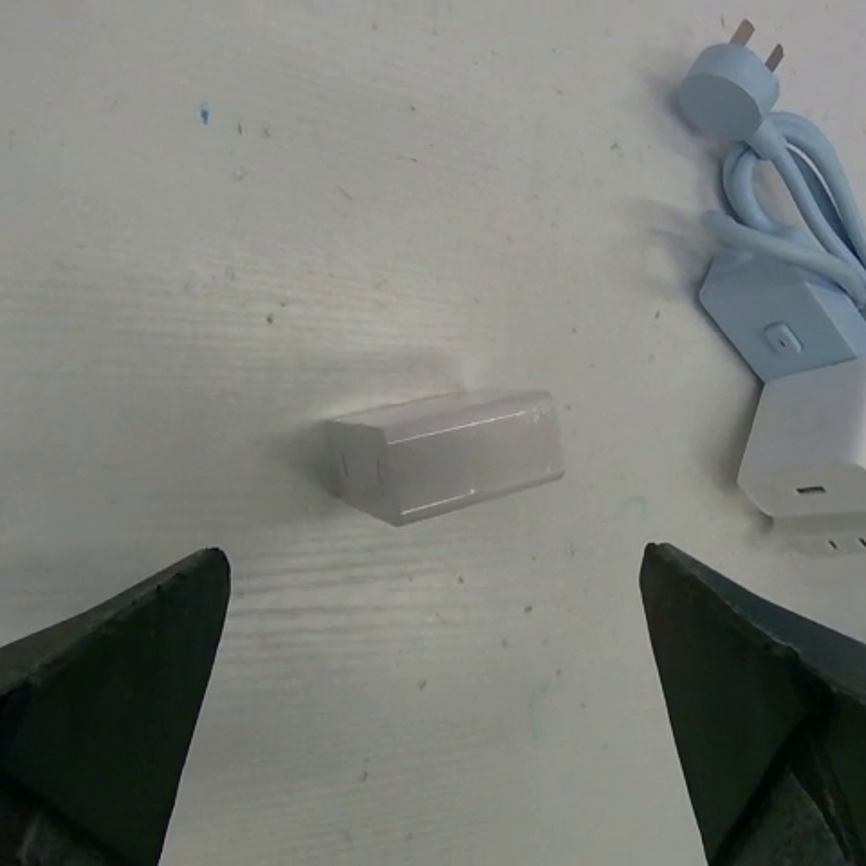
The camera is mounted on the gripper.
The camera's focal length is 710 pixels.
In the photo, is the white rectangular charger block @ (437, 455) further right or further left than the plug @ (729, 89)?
left

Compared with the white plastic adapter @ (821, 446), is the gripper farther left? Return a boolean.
true

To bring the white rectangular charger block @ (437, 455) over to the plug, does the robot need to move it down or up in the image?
up

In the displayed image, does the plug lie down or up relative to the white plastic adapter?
up

